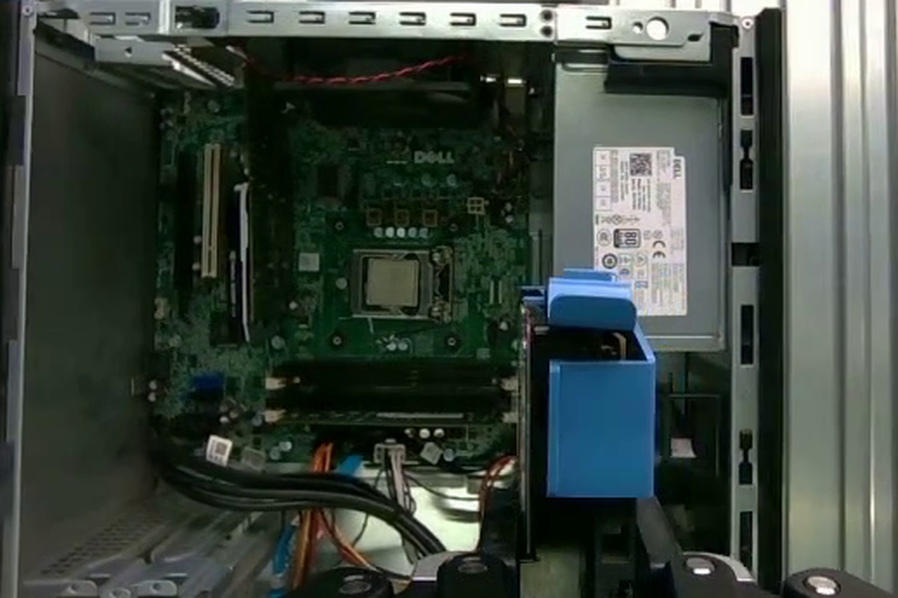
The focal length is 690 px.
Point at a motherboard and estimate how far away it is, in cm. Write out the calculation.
Position in the image: (345, 269)
Opposite edges: (158, 268), (522, 284)
Span in the image = √((522 - 158)² + (284 - 268)²) = 364 px
Physical span ≈ 23.8 cm
Depth = focal length × physical span / span in the image = 690 × 23.8 / 364 = 45.1 cm
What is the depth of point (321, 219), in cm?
44.9
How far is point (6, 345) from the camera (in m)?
0.291
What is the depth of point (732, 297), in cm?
30.7
